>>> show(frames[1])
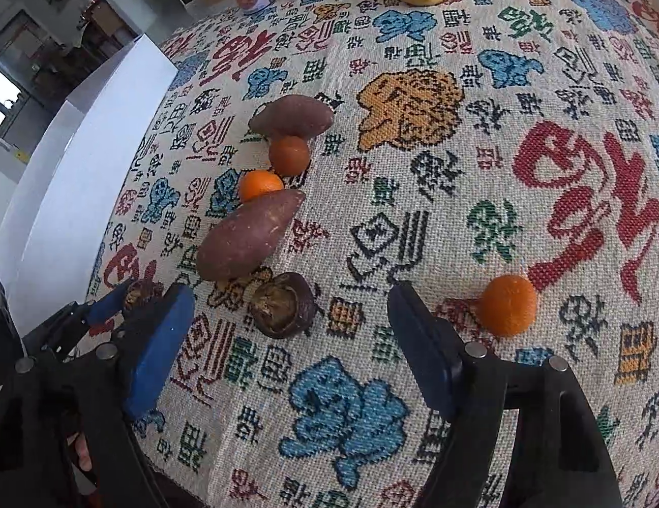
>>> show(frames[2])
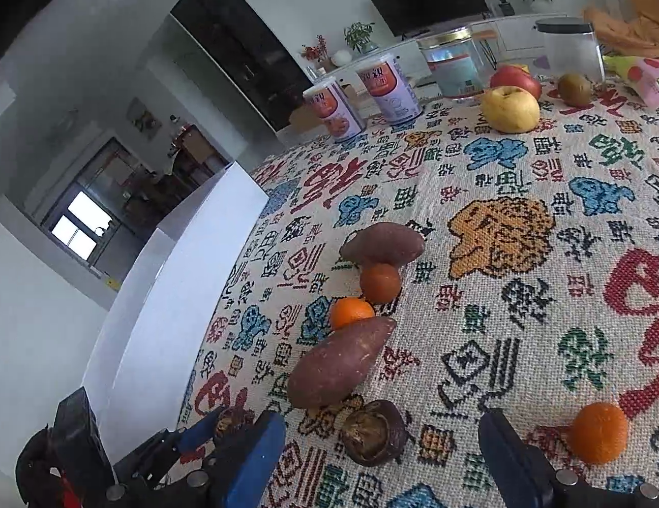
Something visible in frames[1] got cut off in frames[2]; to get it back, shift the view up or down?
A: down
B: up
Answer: A
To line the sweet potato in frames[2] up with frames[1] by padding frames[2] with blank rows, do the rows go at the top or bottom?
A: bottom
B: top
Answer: A
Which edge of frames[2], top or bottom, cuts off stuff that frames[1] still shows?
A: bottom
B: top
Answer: A
